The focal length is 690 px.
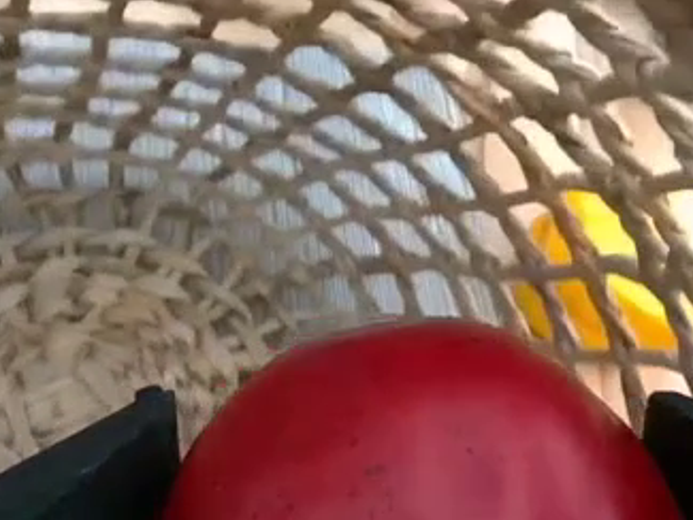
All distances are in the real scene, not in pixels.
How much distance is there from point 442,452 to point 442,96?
0.156 metres

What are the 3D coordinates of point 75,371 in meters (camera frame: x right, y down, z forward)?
(-0.101, 0.042, 0.256)

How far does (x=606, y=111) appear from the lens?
0.166 metres

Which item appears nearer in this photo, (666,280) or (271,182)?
(666,280)

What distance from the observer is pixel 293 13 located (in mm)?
207

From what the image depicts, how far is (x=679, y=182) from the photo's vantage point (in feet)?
0.508

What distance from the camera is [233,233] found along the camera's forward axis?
29.4 cm

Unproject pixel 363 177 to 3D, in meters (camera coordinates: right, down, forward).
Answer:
(0.007, -0.030, 0.262)

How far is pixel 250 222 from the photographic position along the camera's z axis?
0.966 feet

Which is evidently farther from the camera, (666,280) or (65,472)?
(666,280)

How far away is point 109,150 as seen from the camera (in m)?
0.285

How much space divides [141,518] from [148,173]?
0.222m

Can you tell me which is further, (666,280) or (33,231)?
(33,231)

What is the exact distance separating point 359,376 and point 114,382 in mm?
196

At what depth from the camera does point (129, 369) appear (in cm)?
26.0

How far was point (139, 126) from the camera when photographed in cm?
27.5

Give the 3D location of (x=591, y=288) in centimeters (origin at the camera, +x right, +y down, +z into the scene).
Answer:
(7.4, 0.9, 20.6)

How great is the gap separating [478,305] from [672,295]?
0.085 metres

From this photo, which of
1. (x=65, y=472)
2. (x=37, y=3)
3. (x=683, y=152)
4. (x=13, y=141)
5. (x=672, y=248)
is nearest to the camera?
(x=65, y=472)

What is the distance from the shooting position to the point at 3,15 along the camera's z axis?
20.7 cm

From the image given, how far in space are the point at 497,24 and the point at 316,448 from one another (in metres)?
0.118

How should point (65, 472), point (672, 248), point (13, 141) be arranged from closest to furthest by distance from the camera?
1. point (65, 472)
2. point (672, 248)
3. point (13, 141)

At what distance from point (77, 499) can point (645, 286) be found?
0.162m
